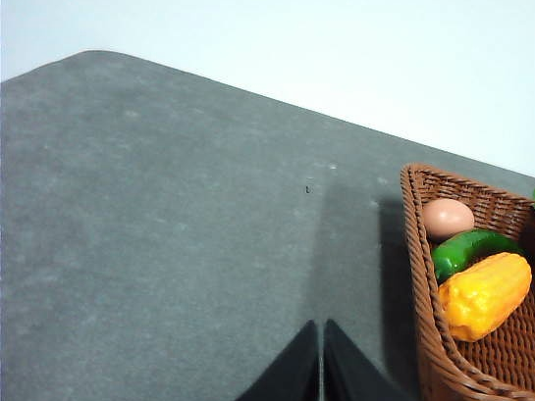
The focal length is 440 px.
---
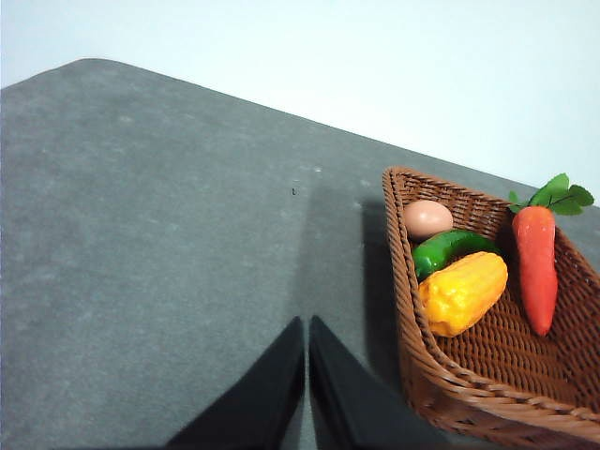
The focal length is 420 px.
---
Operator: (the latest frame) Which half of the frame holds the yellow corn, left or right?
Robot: Right
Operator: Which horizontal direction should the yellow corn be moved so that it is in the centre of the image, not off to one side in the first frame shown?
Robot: Left
